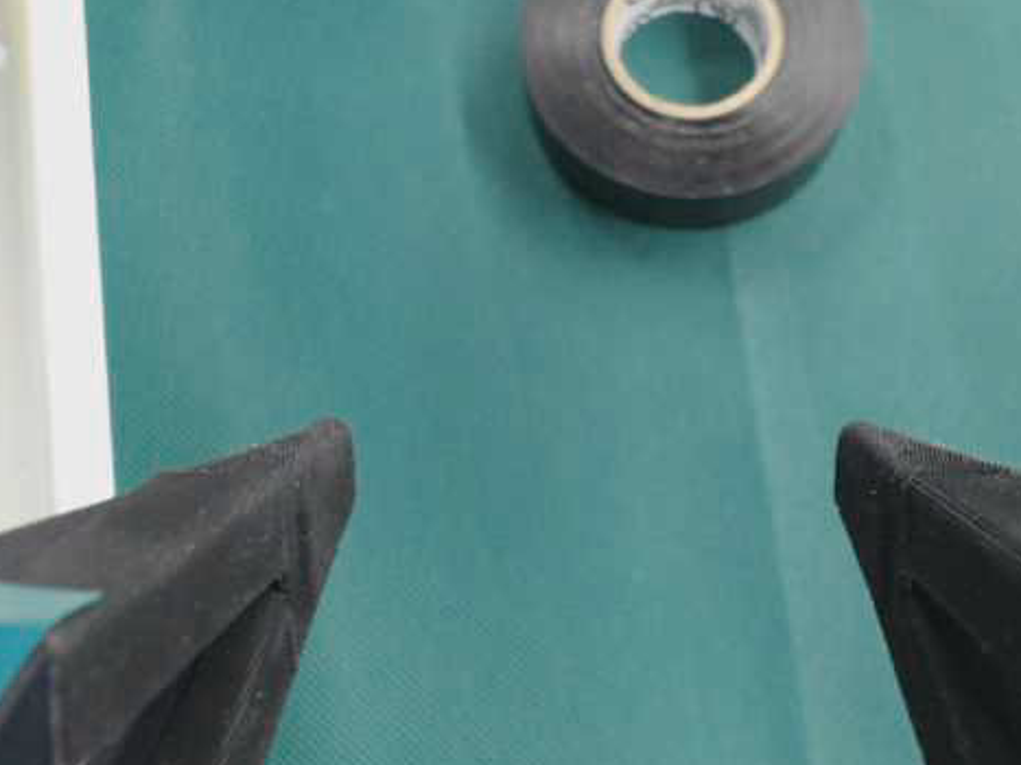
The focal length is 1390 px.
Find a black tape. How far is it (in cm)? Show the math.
Location: (670, 169)
Edge pixels: (525, 55), (864, 55)
Apparent span = 864 − 525 = 339 px
Physical span ≈ 6.9 cm
Depth = focal length × physical span / apparent span = 1390 × 6.9 / 339 = 28.3 cm
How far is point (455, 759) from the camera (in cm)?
26.5
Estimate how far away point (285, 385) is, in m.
0.285
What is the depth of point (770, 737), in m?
0.265
